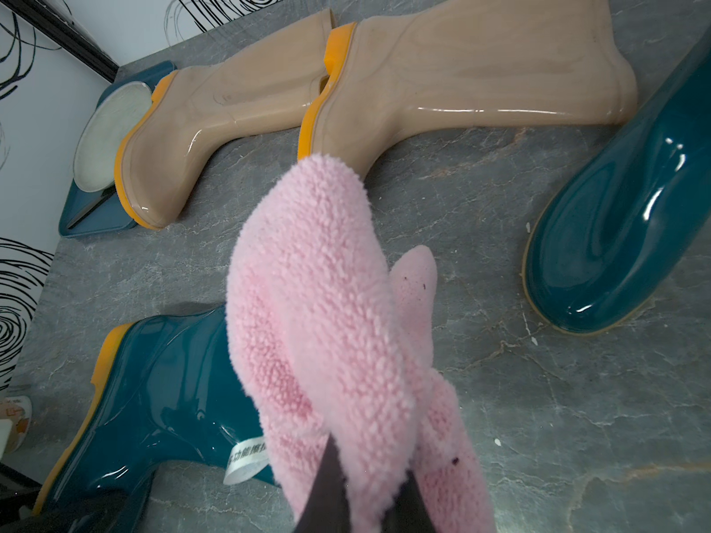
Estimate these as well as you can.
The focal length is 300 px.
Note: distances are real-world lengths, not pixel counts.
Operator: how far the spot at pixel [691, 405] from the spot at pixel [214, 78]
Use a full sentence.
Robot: The spot at pixel [691, 405] and the spot at pixel [214, 78] are 58.4 cm apart.
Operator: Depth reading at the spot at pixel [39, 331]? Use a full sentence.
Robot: The picture puts the spot at pixel [39, 331] at a depth of 51.8 cm.
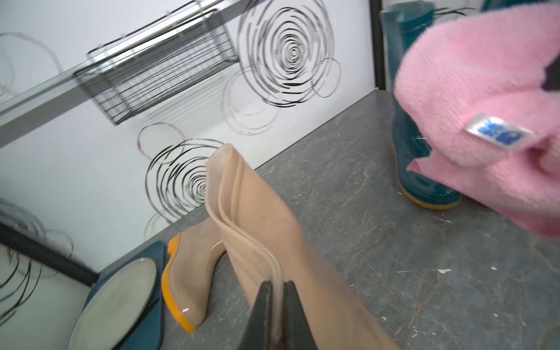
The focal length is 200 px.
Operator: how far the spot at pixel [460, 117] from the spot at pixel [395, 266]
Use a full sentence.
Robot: The spot at pixel [460, 117] and the spot at pixel [395, 266] are 25.0 cm apart.
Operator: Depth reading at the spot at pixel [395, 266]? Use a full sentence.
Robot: The picture puts the spot at pixel [395, 266] at a depth of 30.9 cm.
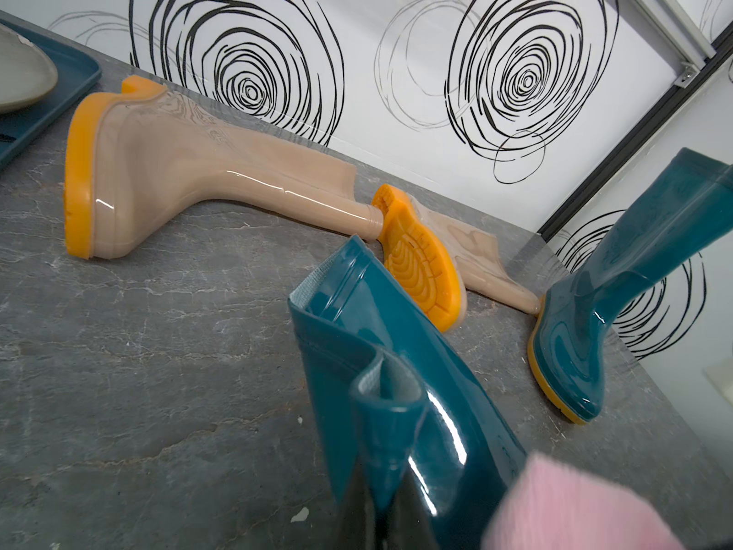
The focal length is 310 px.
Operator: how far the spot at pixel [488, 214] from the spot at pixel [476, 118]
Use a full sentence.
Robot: The spot at pixel [488, 214] and the spot at pixel [476, 118] are 20.1 cm apart.
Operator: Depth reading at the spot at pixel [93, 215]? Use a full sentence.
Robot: The picture puts the spot at pixel [93, 215] at a depth of 19.8 cm.
